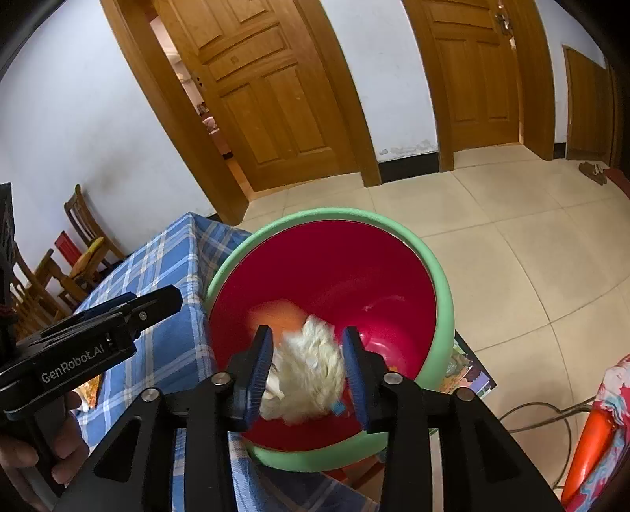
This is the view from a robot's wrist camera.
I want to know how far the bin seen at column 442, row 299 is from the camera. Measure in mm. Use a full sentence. In camera coordinates, the bin seen at column 442, row 299 has a depth of 143 millimeters.
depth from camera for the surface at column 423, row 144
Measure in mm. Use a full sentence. From the lens, the surface at column 423, row 144 is about 1051 millimeters away.
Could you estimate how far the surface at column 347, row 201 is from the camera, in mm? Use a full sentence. The range from the camera to the surface at column 347, row 201 is 1236 millimeters.
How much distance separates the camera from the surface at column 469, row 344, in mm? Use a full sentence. In camera coordinates, the surface at column 469, row 344 has a depth of 574 millimeters.
